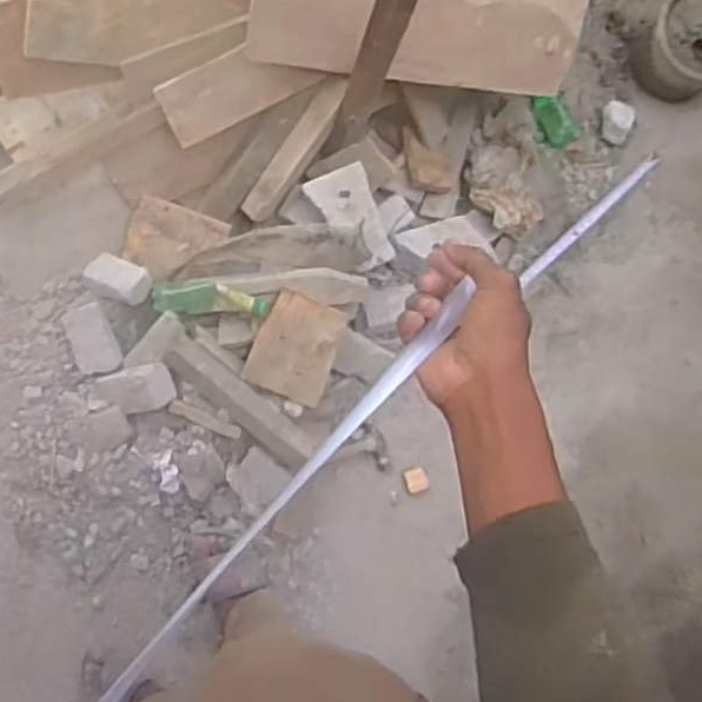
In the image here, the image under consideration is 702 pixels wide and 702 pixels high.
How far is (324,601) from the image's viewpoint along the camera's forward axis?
1.464 meters

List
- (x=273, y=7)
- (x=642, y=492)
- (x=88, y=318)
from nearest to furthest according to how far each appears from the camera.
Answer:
(x=273, y=7) → (x=88, y=318) → (x=642, y=492)

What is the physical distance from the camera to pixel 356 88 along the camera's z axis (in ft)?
4.134

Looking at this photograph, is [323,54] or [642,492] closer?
[323,54]

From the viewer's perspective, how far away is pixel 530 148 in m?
1.590

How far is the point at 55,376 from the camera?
4.409 ft

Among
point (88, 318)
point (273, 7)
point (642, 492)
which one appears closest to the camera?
point (273, 7)

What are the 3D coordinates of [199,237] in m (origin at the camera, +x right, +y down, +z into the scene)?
(-0.302, -0.225, 1.377)

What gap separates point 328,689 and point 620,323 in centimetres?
125.4

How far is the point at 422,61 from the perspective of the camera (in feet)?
4.610

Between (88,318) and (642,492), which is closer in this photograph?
(88,318)

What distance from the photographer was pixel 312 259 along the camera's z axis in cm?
141.8

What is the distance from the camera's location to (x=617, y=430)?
5.483 ft

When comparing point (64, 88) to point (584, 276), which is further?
point (584, 276)

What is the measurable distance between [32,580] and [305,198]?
0.915 metres

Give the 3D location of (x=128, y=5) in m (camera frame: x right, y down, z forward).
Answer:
(-0.385, -0.601, 1.168)

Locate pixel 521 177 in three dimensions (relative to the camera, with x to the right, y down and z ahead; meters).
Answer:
(0.337, -0.370, 1.600)

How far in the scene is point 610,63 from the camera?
5.769ft

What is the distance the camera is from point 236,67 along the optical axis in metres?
1.247

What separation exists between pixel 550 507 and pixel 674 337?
4.325 feet

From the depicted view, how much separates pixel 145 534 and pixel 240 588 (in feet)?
0.684

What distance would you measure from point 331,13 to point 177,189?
1.439ft

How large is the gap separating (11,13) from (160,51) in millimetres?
267
